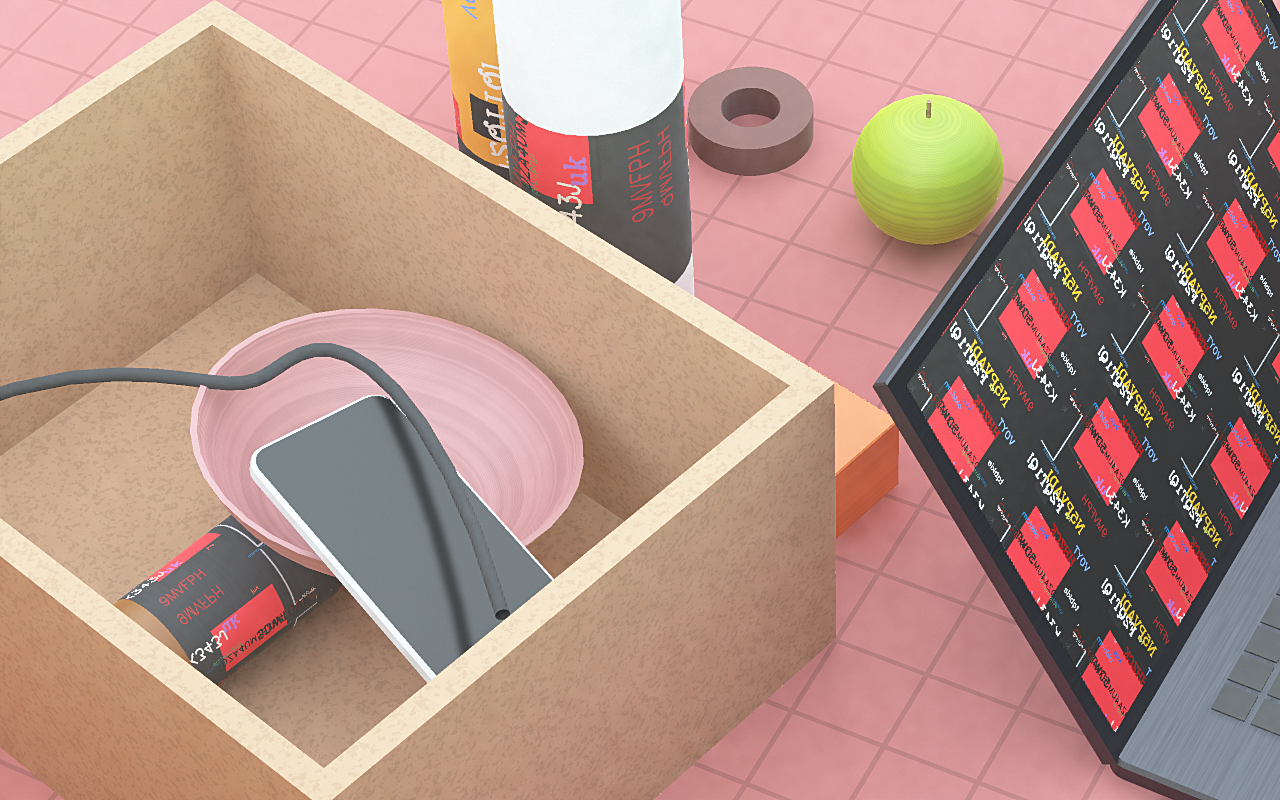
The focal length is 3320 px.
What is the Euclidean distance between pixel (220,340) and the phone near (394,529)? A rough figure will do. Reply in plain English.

The distance separating pixel (220,340) and the phone near (394,529) is roughly 0.3 m.

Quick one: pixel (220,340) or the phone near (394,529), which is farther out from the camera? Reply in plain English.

Between pixel (220,340) and the phone near (394,529), the one that lies farther from the camera is pixel (220,340).

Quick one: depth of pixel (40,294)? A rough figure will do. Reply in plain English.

The distance from the camera to pixel (40,294) is 1.6 m.

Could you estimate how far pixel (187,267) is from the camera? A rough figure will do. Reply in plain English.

The picture puts pixel (187,267) at a depth of 1.7 m.

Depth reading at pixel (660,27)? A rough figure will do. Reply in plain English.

The depth at pixel (660,27) is 1.5 m.

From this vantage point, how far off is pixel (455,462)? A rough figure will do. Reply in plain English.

Pixel (455,462) is at a depth of 1.6 m.

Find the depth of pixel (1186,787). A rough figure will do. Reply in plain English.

The picture puts pixel (1186,787) at a depth of 1.5 m.

